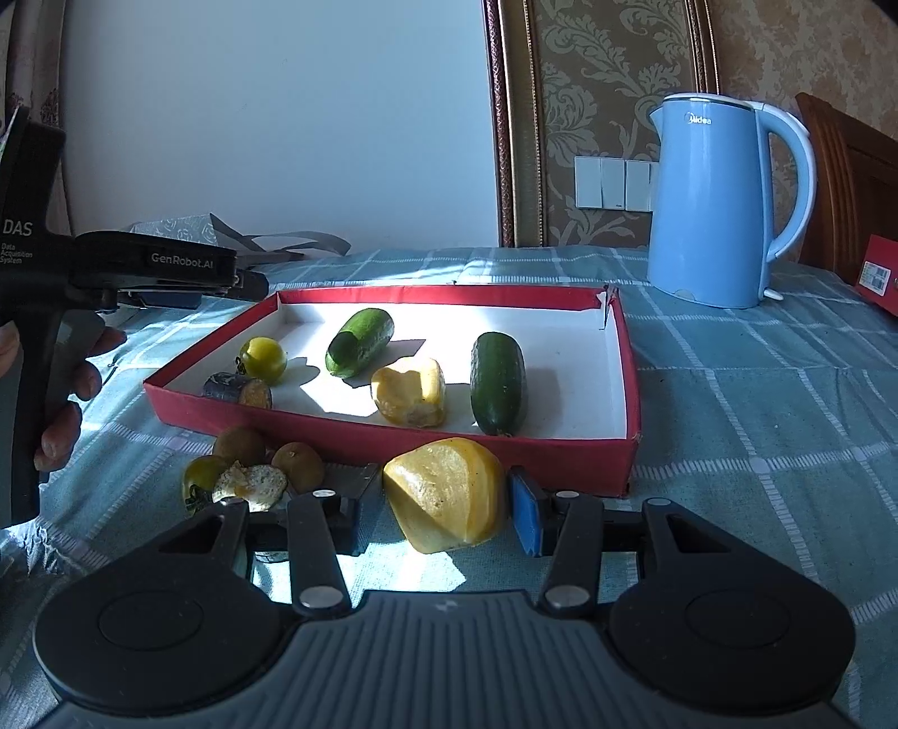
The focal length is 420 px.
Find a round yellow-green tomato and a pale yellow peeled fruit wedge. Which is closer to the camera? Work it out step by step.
Round yellow-green tomato: pixel (261, 358), depth ~ 26.4 cm
Pale yellow peeled fruit wedge: pixel (447, 494), depth ~ 12.2 cm
Comparison: 12.2 < 26.4
Closer to the camera: pale yellow peeled fruit wedge
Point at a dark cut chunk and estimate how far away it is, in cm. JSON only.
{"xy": [239, 388], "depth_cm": 22.4}
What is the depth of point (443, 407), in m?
0.231
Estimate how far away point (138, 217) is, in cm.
82.0
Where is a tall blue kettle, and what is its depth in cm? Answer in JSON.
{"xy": [723, 197], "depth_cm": 33.5}
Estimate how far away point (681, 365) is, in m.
0.275
